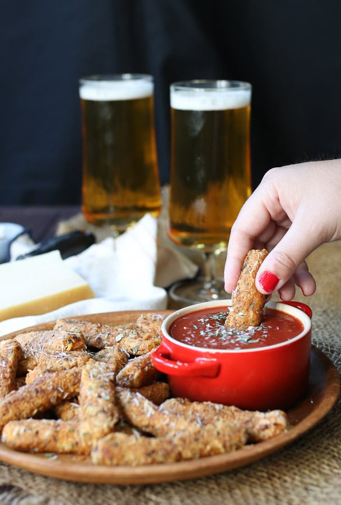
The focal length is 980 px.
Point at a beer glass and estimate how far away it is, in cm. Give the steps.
Pixel: (208, 173)
Opposite edges: (198, 301), (213, 80)
Apparent span = sqrt((213 - 198)^2 + (301 - 80)^2) = 222 px
True span ≈ 20.8 cm
Depth = focal length * true span / apparent span = 980 * 20.8 / 222 = 91.8 cm
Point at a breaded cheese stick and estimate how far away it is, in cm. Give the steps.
Pixel: (168, 445)
Opposite edges: (91, 454), (246, 436)
Apparent span = sqrt((246 - 91)^2 + (454 - 436)^2) = 156 px
True span ≈ 9.2 cm
Depth = focal length * true span / apparent span = 980 * 9.2 / 156 = 57.8 cm
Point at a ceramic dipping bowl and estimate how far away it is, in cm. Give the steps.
Pixel: (239, 363)
Opposite edges: (153, 361), (308, 363)
Apparent span = sqrt((308 - 153)^2 + (363 - 361)^2) = 155 px
True span ≈ 10.1 cm
Depth = focal length * true span / apparent span = 980 * 10.1 / 155 = 63.9 cm
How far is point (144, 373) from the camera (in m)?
0.657
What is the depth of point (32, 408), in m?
0.622
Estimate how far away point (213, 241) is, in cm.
93.3
